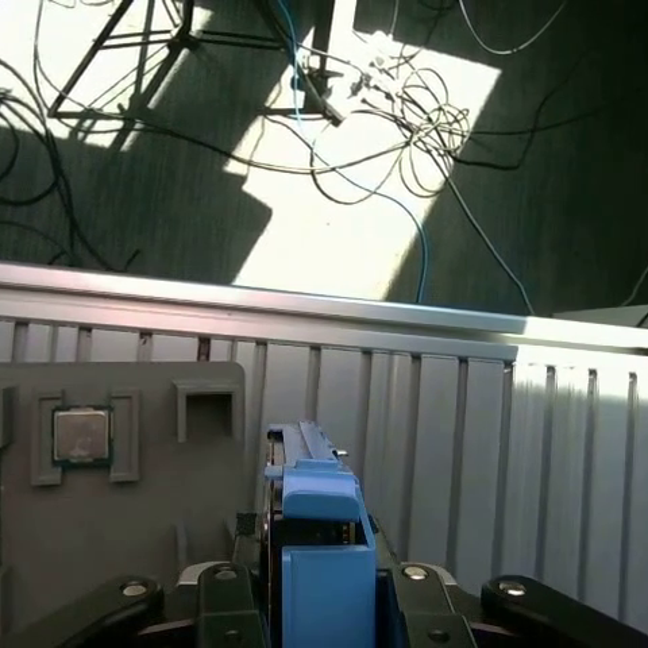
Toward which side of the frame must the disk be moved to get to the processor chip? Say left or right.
left
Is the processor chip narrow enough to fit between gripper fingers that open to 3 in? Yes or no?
Yes
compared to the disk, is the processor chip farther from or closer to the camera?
farther
